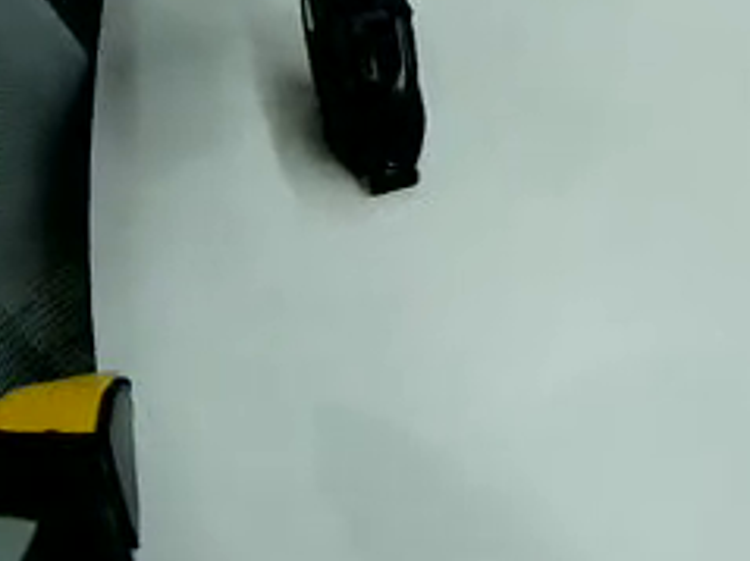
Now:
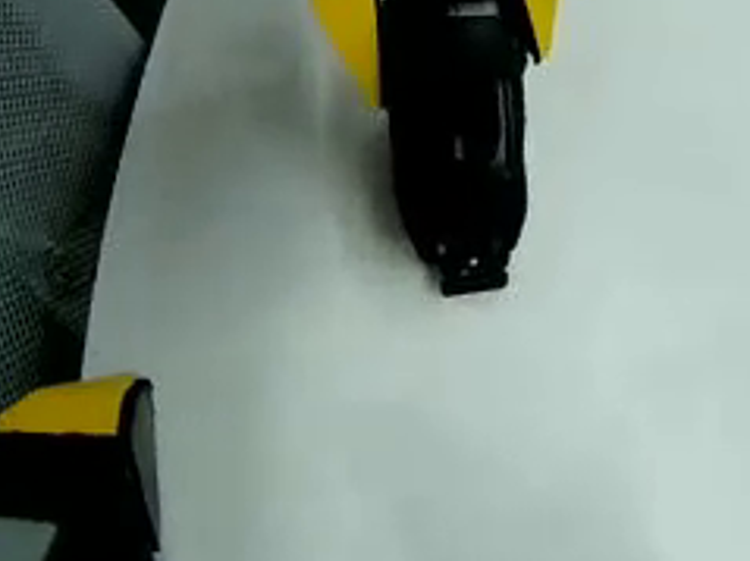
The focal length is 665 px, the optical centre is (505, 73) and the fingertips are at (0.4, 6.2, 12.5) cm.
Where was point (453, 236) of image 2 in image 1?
[372, 146]
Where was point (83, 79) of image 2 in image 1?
[36, 108]
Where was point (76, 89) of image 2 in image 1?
[32, 117]
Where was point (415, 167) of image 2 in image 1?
[339, 107]
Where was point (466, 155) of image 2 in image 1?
[378, 76]
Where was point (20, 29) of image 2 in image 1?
out of view
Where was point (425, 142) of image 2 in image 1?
[342, 75]
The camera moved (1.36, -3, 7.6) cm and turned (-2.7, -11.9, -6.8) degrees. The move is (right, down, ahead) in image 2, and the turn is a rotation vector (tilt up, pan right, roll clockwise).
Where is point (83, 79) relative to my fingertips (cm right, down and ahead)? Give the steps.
Match in image 1: (36, 108)
Lens distortion: too large to triangulate
Estimated depth ≈ 28.1 cm
Right of the camera ≈ -20.9 cm
Down from the camera ≈ 0.3 cm
Offset = (right, down, depth) - fingertips = (-20.9, 0.3, 28.1) - (0.4, 6.2, 12.5) = (-21.3, -5.9, 15.6) cm
Between the fingers? no
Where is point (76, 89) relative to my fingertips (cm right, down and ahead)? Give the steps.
Match in image 1: (32, 117)
Lens distortion: too large to triangulate
Estimated depth ≈ 27.4 cm
Right of the camera ≈ -20.8 cm
Down from the camera ≈ 0.8 cm
Offset = (right, down, depth) - fingertips = (-20.8, 0.8, 27.4) - (0.4, 6.2, 12.5) = (-21.2, -5.4, 14.9) cm
Between the fingers? no
